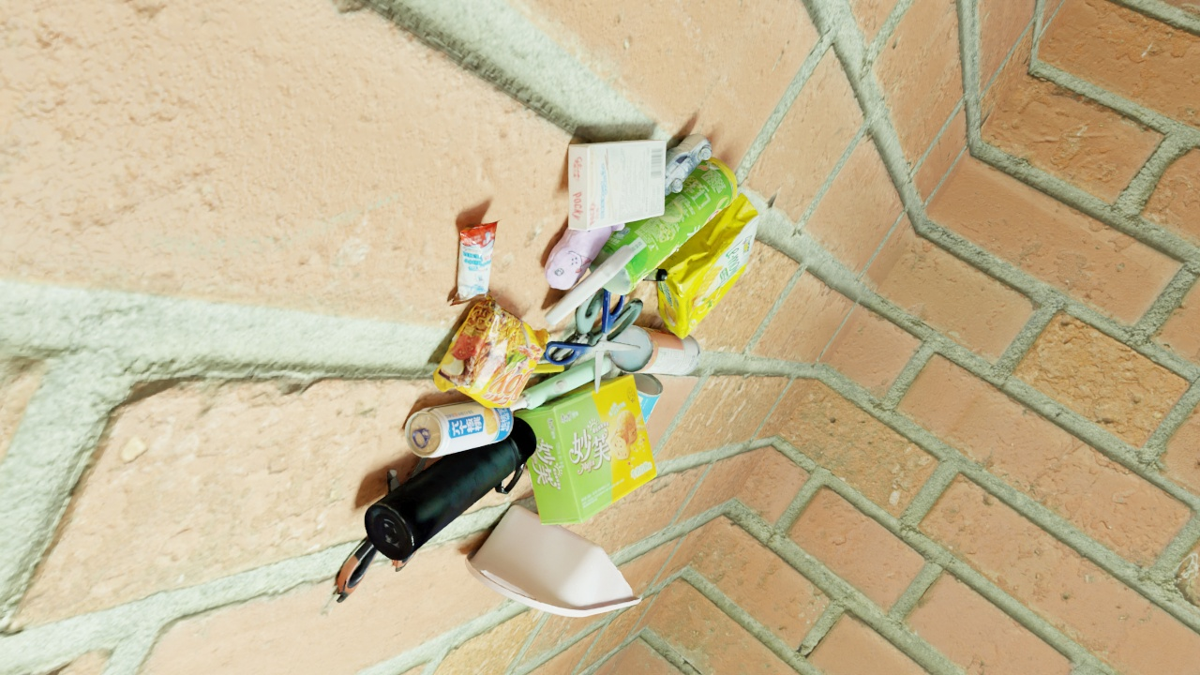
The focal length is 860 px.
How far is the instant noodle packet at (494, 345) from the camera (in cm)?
91.6
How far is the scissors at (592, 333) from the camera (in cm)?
109.9
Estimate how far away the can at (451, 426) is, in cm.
95.4
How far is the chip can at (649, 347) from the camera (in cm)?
131.0
